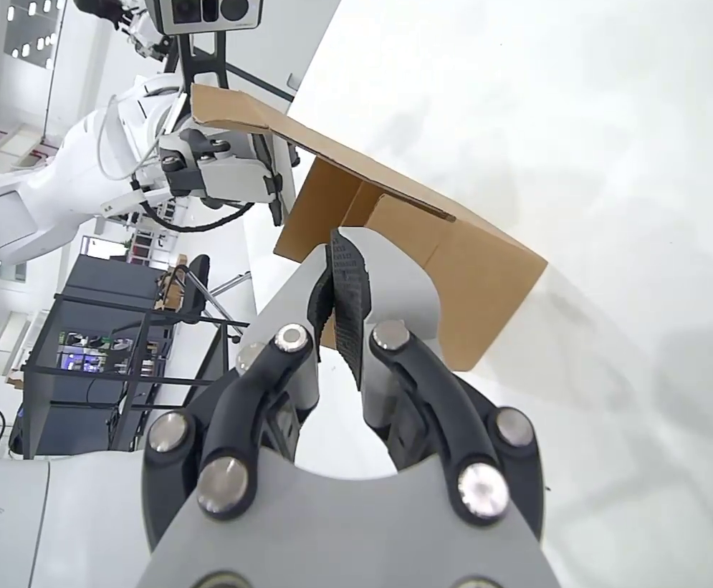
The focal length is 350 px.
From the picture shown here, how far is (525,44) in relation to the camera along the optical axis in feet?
0.69

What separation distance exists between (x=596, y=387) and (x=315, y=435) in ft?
0.83

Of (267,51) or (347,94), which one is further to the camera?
(267,51)

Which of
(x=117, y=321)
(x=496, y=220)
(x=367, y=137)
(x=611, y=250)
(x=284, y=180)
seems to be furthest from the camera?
(x=117, y=321)

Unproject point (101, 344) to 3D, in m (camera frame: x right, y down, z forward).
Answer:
(-2.961, 0.582, 4.014)

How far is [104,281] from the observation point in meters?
3.83

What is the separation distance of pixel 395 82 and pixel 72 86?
7.37 metres

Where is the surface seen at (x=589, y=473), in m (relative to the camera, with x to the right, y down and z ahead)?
(0.101, 0.079, 0.153)

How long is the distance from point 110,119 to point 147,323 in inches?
52.03

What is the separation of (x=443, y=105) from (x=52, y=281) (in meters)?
7.08

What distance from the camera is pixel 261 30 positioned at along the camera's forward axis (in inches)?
26.98

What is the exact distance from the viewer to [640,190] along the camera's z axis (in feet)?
0.49

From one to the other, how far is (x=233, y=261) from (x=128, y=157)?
9.596 ft

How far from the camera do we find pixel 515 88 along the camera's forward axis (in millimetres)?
215

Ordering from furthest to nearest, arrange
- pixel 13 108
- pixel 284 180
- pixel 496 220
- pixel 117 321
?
pixel 13 108, pixel 117 321, pixel 496 220, pixel 284 180

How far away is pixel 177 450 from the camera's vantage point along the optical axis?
0.224 ft

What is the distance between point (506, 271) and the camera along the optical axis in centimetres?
17.4

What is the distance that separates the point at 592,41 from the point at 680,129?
0.08m

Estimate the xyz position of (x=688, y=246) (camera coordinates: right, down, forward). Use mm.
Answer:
(136, -18, 132)

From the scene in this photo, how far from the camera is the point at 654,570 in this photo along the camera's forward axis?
0.417 feet

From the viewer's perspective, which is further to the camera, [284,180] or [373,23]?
[373,23]

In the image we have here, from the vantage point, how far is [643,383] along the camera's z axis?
0.14 metres

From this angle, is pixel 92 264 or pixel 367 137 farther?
pixel 92 264
